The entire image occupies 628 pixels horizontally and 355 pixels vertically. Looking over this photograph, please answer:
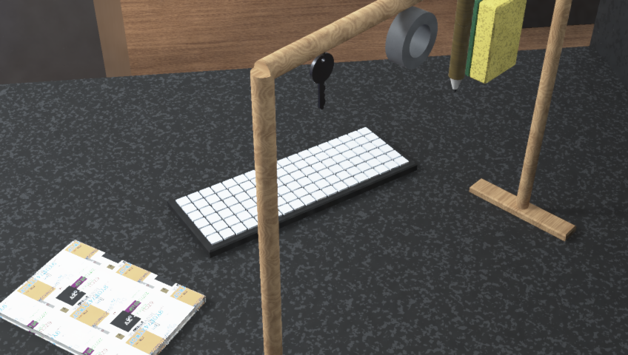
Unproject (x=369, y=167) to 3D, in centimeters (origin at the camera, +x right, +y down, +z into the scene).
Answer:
(8.5, -1.5, 125.8)

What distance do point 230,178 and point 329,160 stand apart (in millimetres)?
154

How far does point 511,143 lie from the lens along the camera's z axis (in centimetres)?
133.8

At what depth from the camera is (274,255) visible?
0.75 metres

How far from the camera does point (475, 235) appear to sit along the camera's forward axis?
1163mm

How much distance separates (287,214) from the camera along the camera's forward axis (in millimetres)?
1175

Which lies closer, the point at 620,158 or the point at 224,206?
the point at 224,206

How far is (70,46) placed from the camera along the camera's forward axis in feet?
6.13

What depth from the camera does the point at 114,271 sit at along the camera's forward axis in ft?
3.57

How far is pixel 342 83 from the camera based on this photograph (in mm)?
1483

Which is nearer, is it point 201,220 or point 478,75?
point 478,75

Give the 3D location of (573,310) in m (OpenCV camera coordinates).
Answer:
(0.328, 0.169, 1.051)

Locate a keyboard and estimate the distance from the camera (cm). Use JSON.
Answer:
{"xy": [300, 188], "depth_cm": 121.7}

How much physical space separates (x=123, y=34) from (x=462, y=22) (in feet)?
5.55

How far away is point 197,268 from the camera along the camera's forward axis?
3.639ft

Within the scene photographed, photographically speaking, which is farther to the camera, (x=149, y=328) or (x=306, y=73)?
(x=306, y=73)

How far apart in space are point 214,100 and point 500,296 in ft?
2.05

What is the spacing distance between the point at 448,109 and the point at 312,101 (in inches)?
9.15

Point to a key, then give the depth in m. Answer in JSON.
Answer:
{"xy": [321, 74], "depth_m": 0.699}
